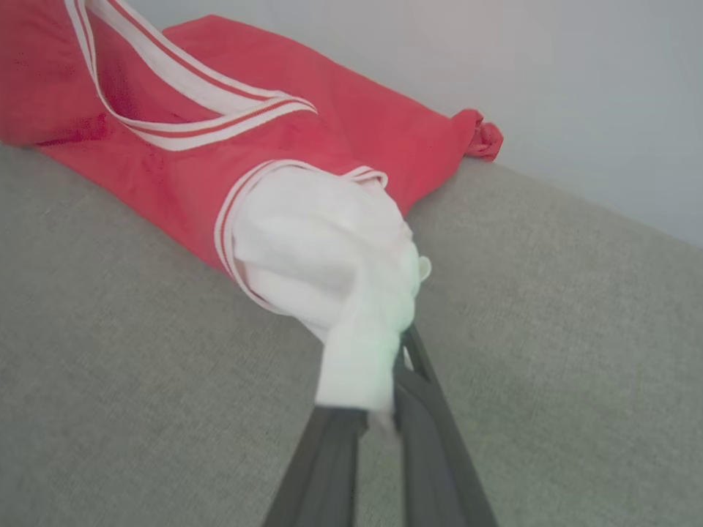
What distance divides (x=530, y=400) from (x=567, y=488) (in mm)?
42

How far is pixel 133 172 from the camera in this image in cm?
24.5

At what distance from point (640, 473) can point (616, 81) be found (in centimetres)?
31.0

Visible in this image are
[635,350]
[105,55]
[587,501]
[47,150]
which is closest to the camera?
[587,501]

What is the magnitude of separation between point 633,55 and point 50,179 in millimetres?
471

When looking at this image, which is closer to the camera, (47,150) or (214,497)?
(214,497)

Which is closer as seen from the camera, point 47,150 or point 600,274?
point 600,274

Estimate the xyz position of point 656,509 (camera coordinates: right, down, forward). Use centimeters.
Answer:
(14.9, 12.1, 16.3)

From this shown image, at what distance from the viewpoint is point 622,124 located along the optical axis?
0.324 m

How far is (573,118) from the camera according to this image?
13.46 inches

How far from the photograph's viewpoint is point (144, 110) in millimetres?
237

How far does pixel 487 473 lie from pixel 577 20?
0.343m

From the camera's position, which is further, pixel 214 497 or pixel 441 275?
pixel 441 275

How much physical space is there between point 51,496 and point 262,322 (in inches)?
5.14

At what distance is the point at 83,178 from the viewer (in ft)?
0.895

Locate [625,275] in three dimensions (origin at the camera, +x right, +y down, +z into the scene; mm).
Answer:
(184, 8, 231)

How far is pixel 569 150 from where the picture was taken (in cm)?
36.8

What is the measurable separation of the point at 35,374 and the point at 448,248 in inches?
9.95

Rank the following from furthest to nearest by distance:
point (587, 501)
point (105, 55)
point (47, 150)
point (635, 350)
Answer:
point (47, 150) → point (105, 55) → point (635, 350) → point (587, 501)

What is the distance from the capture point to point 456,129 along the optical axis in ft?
0.875

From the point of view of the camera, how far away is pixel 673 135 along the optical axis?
0.310 m

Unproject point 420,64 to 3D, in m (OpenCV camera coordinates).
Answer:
(0.072, -0.208, 0.372)

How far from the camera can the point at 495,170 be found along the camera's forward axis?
28.4 centimetres
